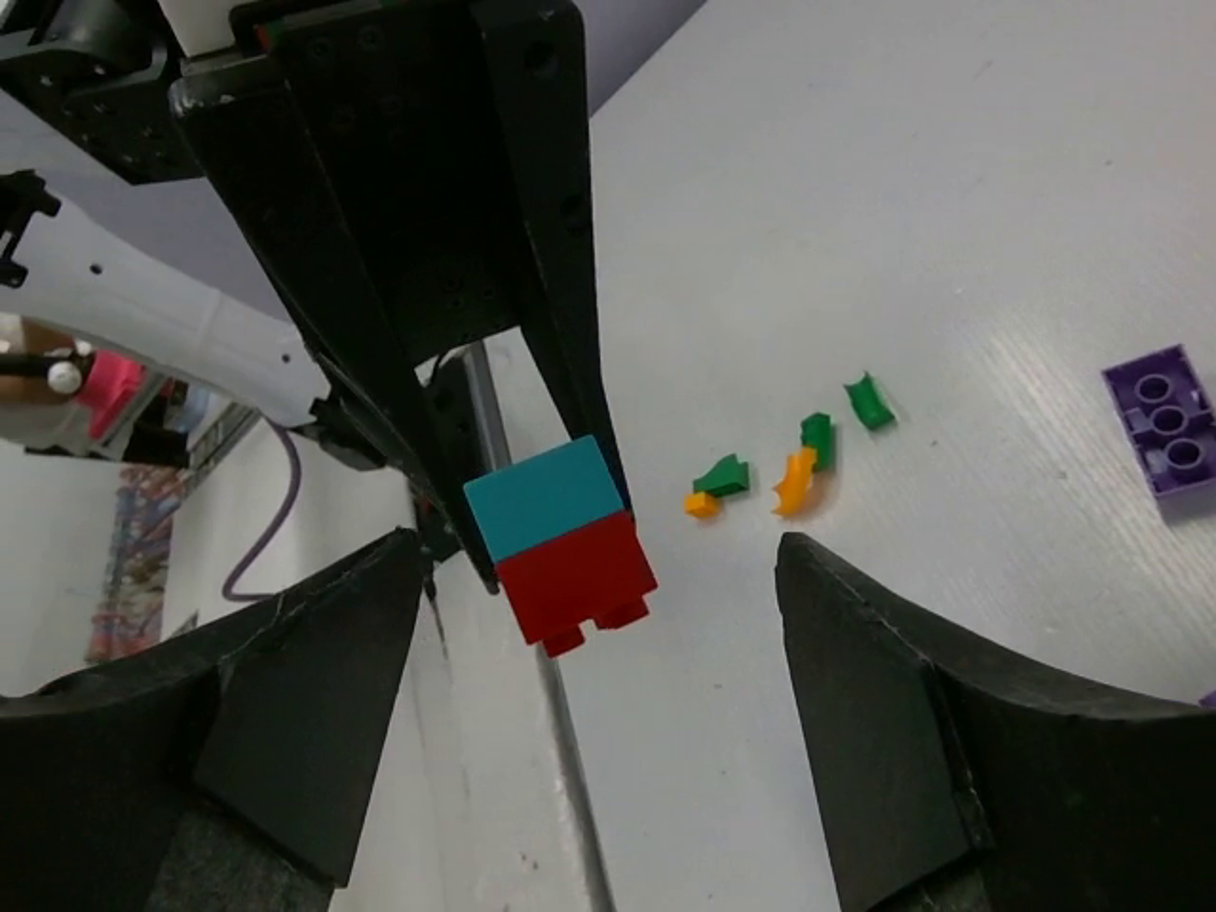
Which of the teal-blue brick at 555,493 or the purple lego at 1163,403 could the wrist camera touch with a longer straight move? The purple lego.
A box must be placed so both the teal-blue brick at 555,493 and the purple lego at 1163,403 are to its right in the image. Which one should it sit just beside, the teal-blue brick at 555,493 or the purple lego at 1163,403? The teal-blue brick.
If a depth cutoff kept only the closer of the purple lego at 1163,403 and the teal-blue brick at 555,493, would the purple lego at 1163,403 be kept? No.
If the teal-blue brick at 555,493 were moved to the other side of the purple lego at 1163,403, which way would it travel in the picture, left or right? Right.
